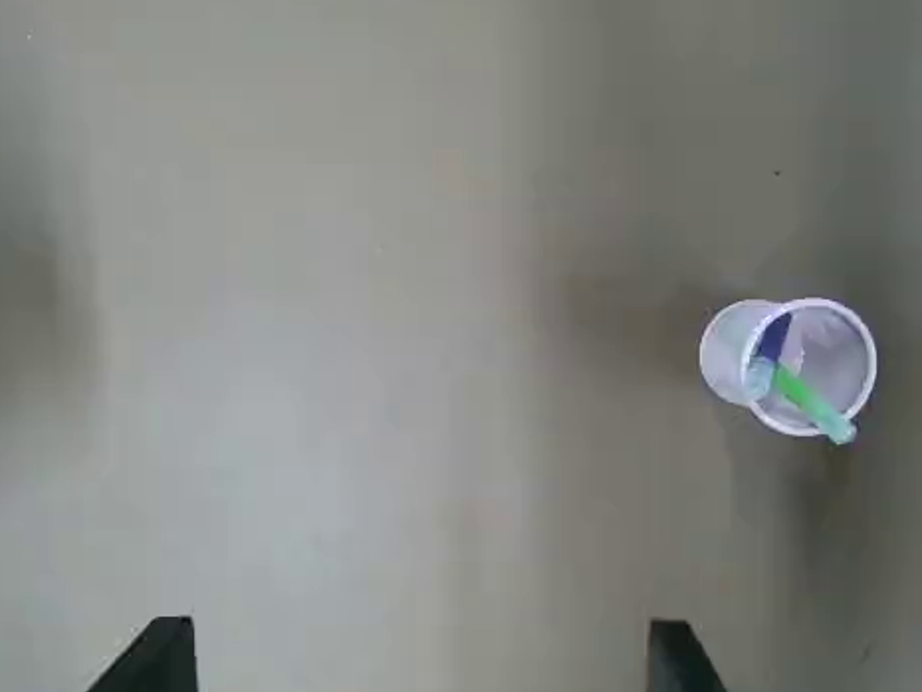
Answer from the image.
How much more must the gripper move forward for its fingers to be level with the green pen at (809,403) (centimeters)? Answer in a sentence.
Along the tool axis, the green pen at (809,403) sits beyond the tool tip by 34.5 centimeters.
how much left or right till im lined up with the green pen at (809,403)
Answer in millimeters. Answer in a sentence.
The off-center distance of the green pen at (809,403) from the gripper centerline is 223 millimeters to the right.
